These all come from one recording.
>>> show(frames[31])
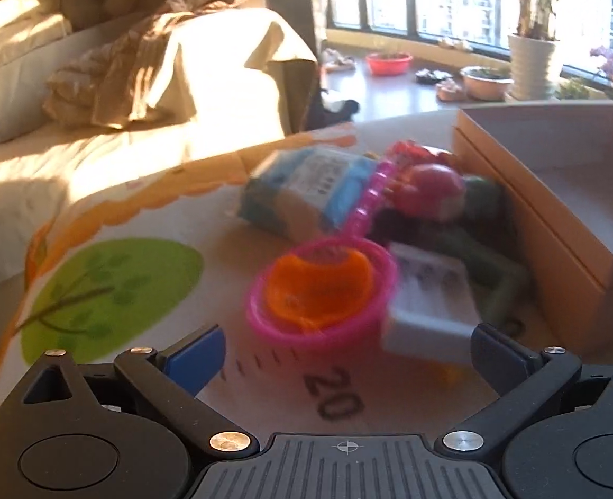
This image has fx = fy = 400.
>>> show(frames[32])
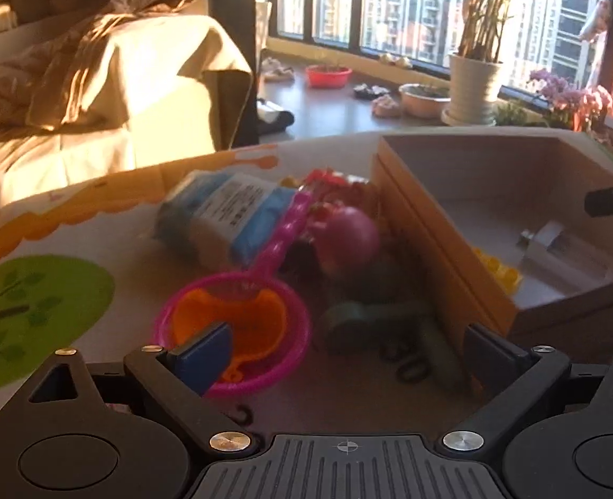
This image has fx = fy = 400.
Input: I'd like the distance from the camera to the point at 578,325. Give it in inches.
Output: 6.4 inches
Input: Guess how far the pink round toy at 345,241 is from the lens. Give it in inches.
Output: 8.6 inches
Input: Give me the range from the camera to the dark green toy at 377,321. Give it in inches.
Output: 8.0 inches
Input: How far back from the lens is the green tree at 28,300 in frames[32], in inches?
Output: 9.4 inches
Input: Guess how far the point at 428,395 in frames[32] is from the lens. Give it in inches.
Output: 7.4 inches
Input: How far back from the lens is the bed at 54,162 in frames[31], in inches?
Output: 30.7 inches
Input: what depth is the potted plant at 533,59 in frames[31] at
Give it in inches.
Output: 60.6 inches
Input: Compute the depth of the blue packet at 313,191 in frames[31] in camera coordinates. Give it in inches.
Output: 10.2 inches
